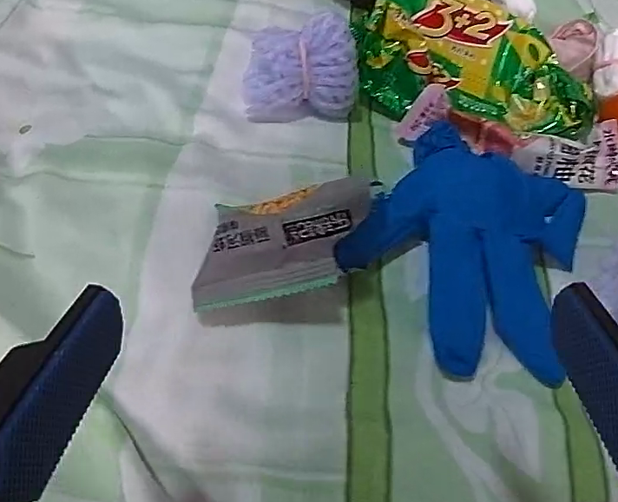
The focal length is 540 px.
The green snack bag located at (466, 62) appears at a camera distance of 34 centimeters.
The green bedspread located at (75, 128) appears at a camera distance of 29 centimeters.
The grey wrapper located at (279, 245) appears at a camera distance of 20 centimeters.
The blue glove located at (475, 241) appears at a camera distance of 23 centimeters.
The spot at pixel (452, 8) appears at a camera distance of 33 centimeters.
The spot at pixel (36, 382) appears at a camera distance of 8 centimeters.
